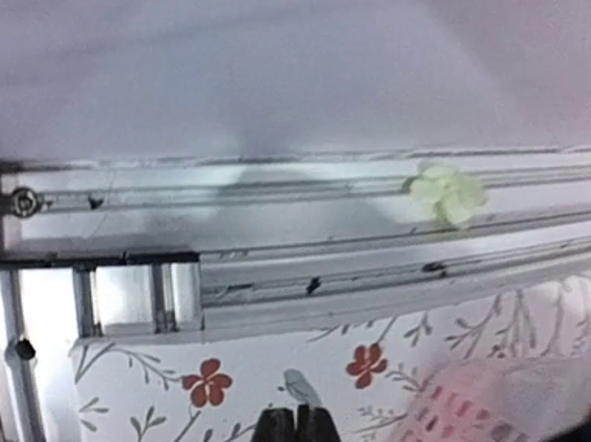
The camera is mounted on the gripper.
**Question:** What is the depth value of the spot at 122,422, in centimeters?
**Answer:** Close to 18.0 cm.

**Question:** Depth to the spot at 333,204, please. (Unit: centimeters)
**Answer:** Approximately 23.9 cm.

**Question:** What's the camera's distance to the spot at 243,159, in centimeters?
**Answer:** 22.3 cm, roughly.

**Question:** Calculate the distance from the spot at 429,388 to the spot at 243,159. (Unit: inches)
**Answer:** Close to 5.0 in.

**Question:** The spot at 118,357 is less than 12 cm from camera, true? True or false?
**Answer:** False

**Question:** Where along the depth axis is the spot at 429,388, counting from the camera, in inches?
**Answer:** The spot at 429,388 sits about 8.4 in away.

